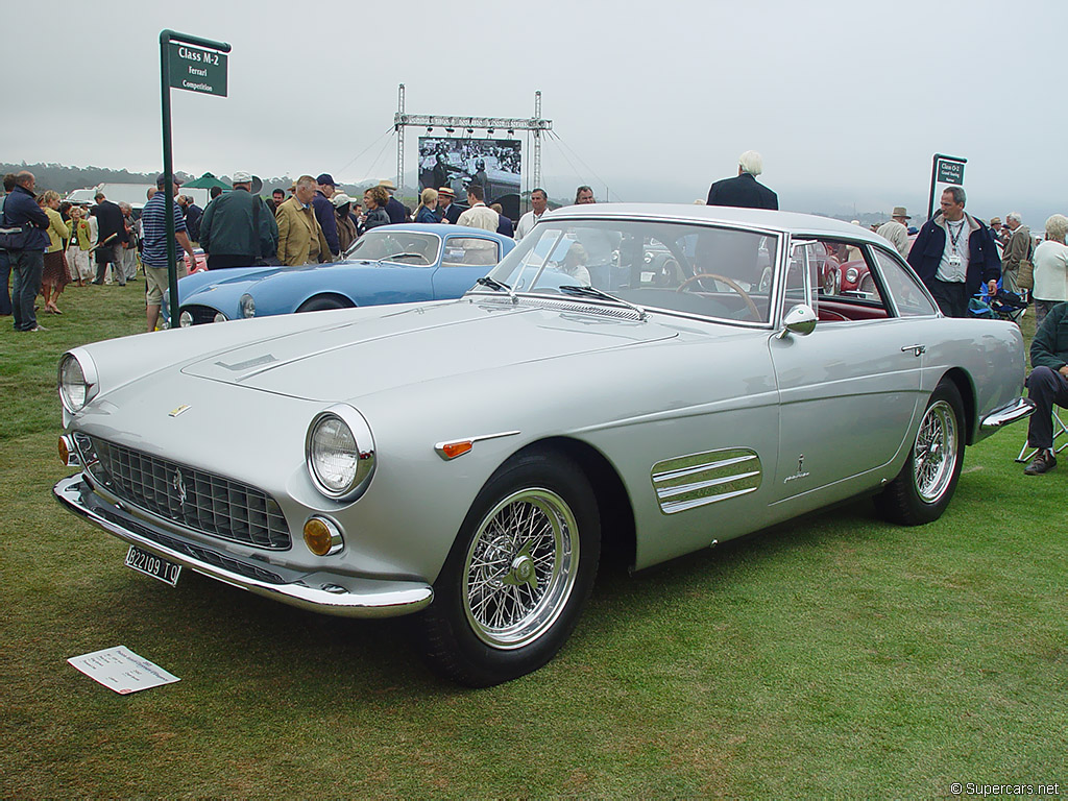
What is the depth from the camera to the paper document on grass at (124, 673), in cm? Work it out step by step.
Edge pixels: (68, 661), (180, 680)
Actual size across the view ≈ 34.3 cm
Apparent size = sqrt((180 - 68)^2 + (680 - 661)^2) = 114 px
Focal length ≈ 950 px
Depth = focal length * actual size / apparent size = 950 * 34.3 / 114 = 285.8 cm
